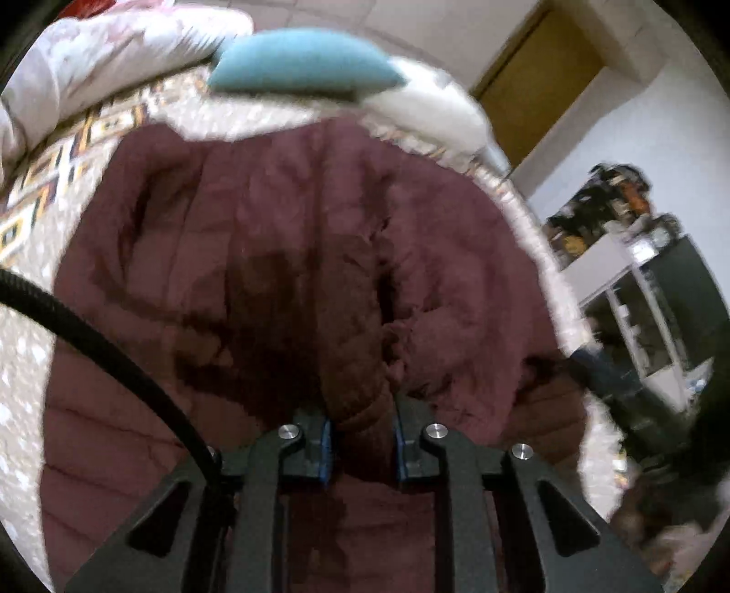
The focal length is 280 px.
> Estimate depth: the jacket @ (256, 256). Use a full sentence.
The distance from the camera to the jacket @ (256, 256) is 13.6 cm.
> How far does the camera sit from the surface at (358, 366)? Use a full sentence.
The depth at the surface at (358, 366) is 9.3 cm.
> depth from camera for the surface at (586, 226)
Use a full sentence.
The camera is separated from the surface at (586, 226) by 157.9 cm.
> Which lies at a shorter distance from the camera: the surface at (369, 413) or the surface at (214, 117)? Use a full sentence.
In this photo, of the surface at (369, 413) and the surface at (214, 117), the one closer to the camera is the surface at (369, 413).
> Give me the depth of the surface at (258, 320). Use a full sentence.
The surface at (258, 320) appears at a camera distance of 13.7 cm.
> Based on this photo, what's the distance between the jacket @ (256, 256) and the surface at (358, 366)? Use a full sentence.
As the crow flies, the jacket @ (256, 256) to the surface at (358, 366) is 8.3 cm.
